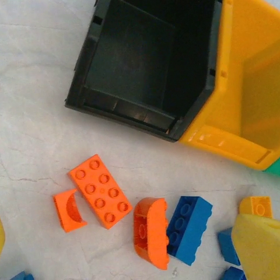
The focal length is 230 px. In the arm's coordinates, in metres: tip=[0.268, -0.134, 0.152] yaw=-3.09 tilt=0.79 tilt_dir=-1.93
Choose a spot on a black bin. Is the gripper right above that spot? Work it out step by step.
Black bin: pixel (130, 64)
Where the gripper would land: (69, 214)
Error right in the image ≈ 0.070 m
Error up in the image ≈ 0.167 m
Image right, in the arm's axes = (cos(yaw), sin(yaw)) = (cos(-3.09), sin(-3.09)) = (-0.999, -0.052)
Image up, in the arm's axes = (-sin(yaw), cos(yaw)) = (0.052, -0.999)
Move = error right × image right + error up × image up = 0.070 × (-0.999, -0.052) + 0.167 × (0.052, -0.999) = (-0.061, -0.170) m
New position = tip + move = (0.268, -0.134) + (-0.061, -0.170) = (0.207, -0.304) m
Length of the move = √((-0.061)² + (-0.170)²) = 0.181 m
Lined up (within 0.02 m)? 0.181 ≥ 0.02, so no
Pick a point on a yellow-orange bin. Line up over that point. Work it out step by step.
Yellow-orange bin: pixel (259, 87)
Where the gripper would land: (69, 214)
Error right in the image ≈ 0.241 m
Error up in the image ≈ 0.153 m
Image right, in the arm's axes = (cos(yaw), sin(yaw)) = (cos(-3.09), sin(-3.09)) = (-0.999, -0.052)
Image up, in the arm's axes = (-sin(yaw), cos(yaw)) = (0.052, -0.999)
Move = error right × image right + error up × image up = 0.241 × (-0.999, -0.052) + 0.153 × (0.052, -0.999) = (-0.233, -0.165) m
New position = tip + move = (0.268, -0.134) + (-0.233, -0.165) = (0.035, -0.299) m
Length of the move = √((-0.233)² + (-0.165)²) = 0.286 m
Lined up before the move (within 0.02 m)? 0.286 ≥ 0.02, so no
